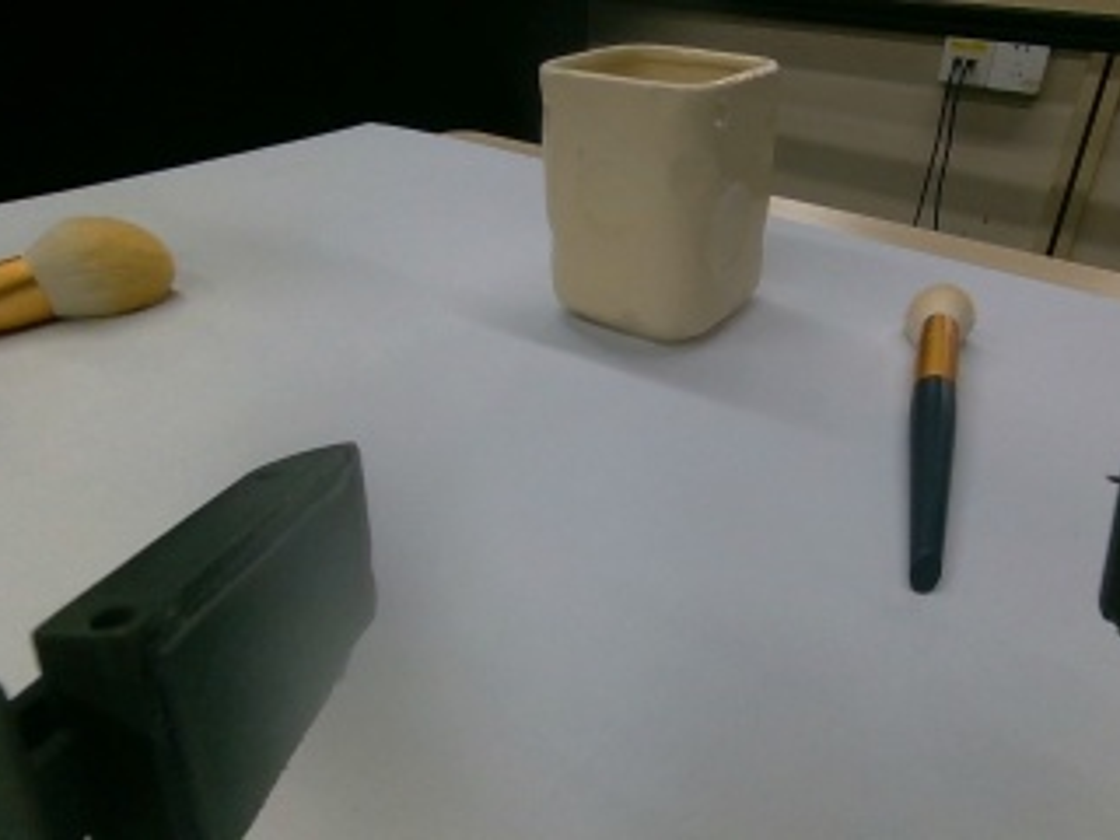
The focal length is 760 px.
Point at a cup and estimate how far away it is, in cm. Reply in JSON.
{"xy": [659, 113], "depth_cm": 27.6}
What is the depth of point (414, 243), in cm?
43.0
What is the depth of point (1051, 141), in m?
1.335
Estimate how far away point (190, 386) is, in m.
0.301
